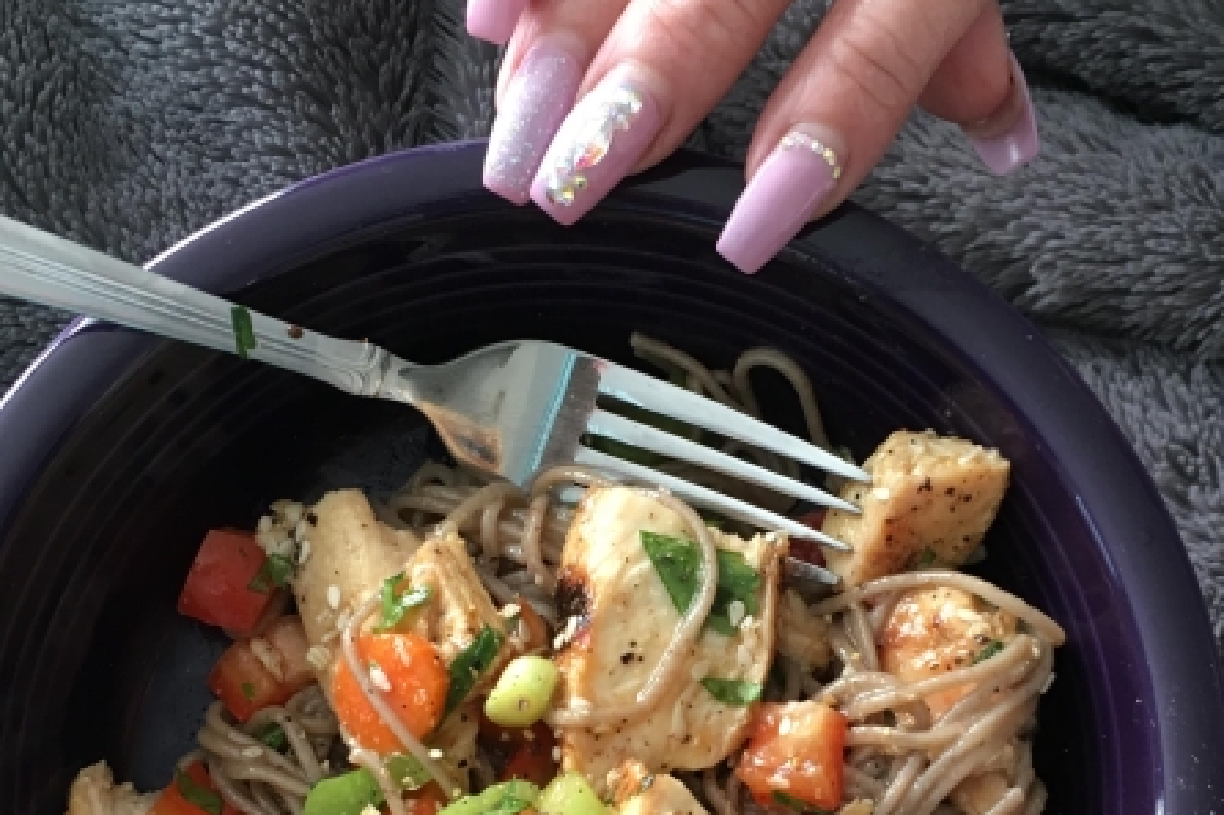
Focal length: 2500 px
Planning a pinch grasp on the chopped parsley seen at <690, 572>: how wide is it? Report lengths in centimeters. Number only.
1

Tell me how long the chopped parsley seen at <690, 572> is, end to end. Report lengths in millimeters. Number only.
18

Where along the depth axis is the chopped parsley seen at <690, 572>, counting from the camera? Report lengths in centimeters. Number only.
35

